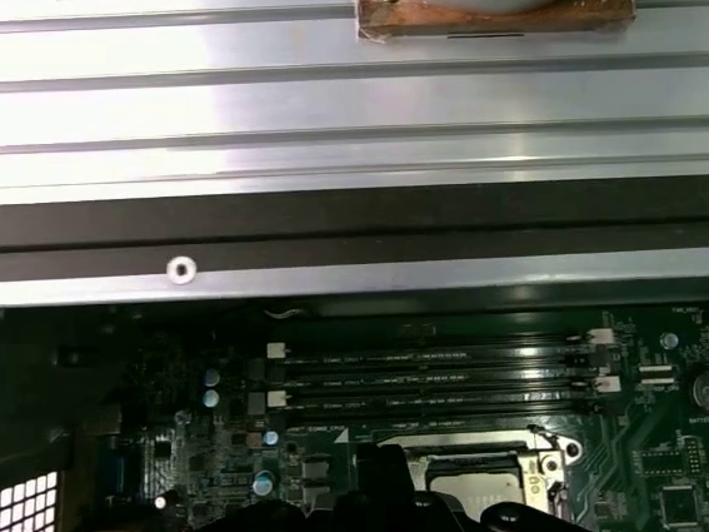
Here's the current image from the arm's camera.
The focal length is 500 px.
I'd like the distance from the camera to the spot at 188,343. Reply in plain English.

Relative to the camera, the spot at 188,343 sits at a depth of 9.1 in.

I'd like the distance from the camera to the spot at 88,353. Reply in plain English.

Relative to the camera, the spot at 88,353 sits at a depth of 6.1 in.

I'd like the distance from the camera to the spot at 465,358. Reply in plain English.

Relative to the camera, the spot at 465,358 sits at a depth of 9.0 in.

